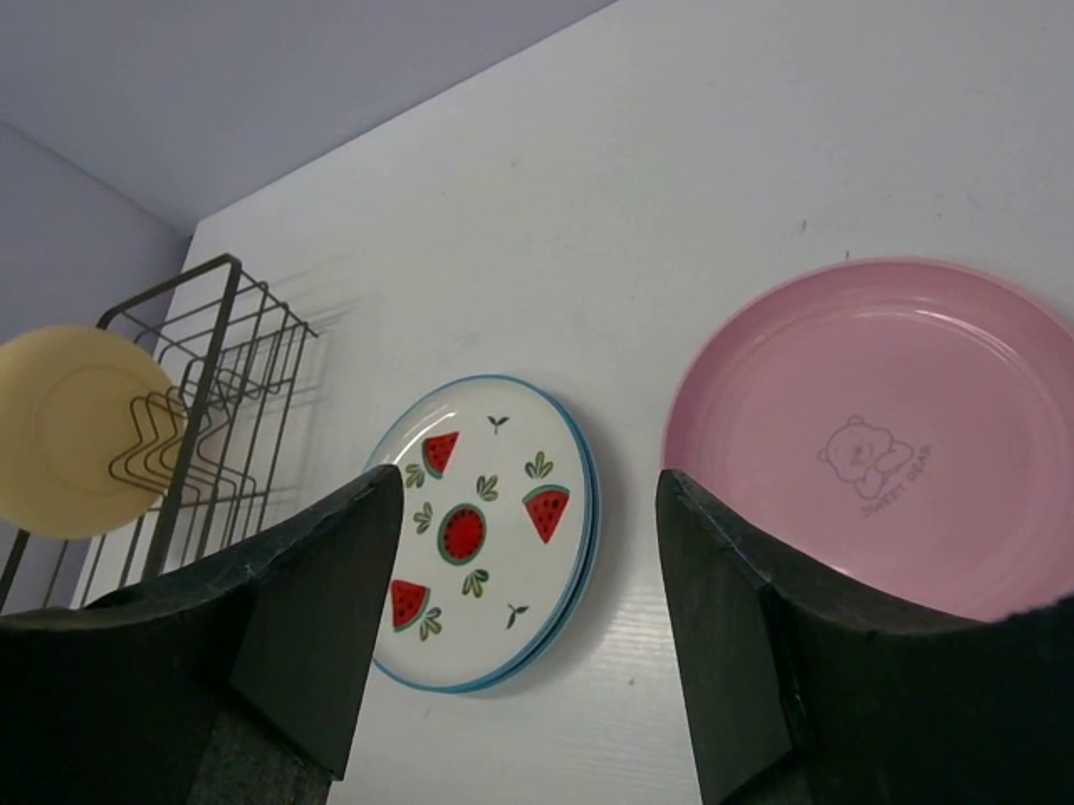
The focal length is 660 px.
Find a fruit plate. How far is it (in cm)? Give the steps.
Pixel: (490, 453)
Edge pixels: (478, 376), (488, 683)
Size in the image = sqrt((488 - 478)**2 + (683 - 376)**2) = 307 px
Real size ~ 20.6 cm
Distance from the camera = focal length * real size / size in the image = 660 * 20.6 / 307 = 44.3 cm
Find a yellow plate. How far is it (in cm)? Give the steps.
Pixel: (72, 381)
Edge pixels: (85, 327), (85, 537)
Size in the image = 537 - 327 = 210 px
Real size ~ 19.1 cm
Distance from the camera = focal length * real size / size in the image = 660 * 19.1 / 210 = 60.0 cm
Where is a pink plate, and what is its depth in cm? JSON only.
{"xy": [878, 411], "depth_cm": 33.3}
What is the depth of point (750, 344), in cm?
37.6
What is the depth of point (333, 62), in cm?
67.4
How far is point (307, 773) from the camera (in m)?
0.095
